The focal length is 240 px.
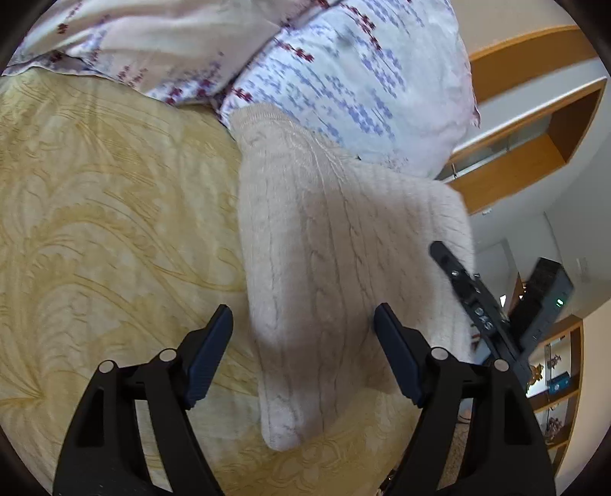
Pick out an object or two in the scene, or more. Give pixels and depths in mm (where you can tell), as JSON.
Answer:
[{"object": "cream cable-knit sweater", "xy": [325, 244]}, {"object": "yellow patterned bedspread", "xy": [106, 214], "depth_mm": 95}]

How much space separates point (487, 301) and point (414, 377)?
0.133m

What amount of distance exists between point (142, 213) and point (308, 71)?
0.613 ft

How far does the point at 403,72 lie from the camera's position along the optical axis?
0.656 ft

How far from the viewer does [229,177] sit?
0.180 m

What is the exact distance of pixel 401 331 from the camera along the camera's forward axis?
0.299 ft

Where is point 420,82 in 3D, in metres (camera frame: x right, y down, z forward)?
(0.148, -0.213, 0.216)

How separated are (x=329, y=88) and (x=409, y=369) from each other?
236mm

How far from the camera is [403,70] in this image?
198mm

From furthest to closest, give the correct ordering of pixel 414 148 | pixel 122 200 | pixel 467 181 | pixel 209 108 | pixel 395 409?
pixel 467 181 → pixel 414 148 → pixel 395 409 → pixel 209 108 → pixel 122 200

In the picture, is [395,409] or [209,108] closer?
[209,108]

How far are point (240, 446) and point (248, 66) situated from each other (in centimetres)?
30.4

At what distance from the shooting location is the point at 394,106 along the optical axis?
22.5 cm

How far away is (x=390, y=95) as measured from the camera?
21.4cm

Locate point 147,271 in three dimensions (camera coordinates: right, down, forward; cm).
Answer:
(-8.5, 1.2, 10.7)

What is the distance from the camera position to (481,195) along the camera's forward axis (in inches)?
50.44

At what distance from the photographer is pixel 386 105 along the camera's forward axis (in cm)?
22.0

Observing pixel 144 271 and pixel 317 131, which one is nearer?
pixel 144 271
